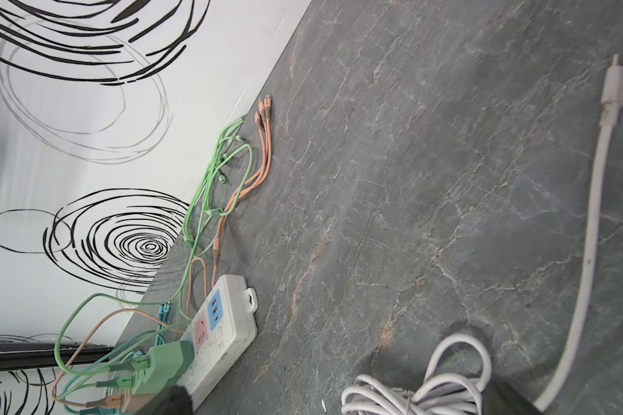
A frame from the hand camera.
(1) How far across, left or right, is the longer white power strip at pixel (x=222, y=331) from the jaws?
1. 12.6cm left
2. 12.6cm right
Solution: 1. 12.6cm left
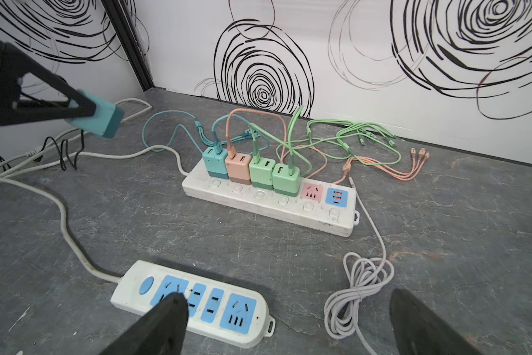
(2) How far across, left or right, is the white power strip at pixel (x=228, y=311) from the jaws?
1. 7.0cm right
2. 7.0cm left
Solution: 2. 7.0cm left
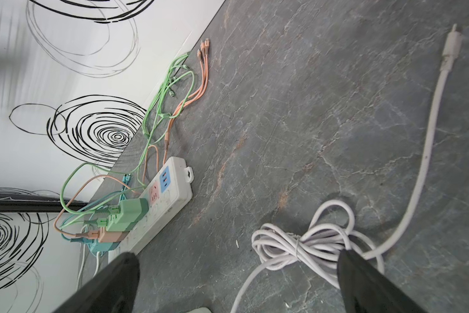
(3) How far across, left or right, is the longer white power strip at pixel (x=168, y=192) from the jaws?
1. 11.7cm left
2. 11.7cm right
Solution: 1. 11.7cm left
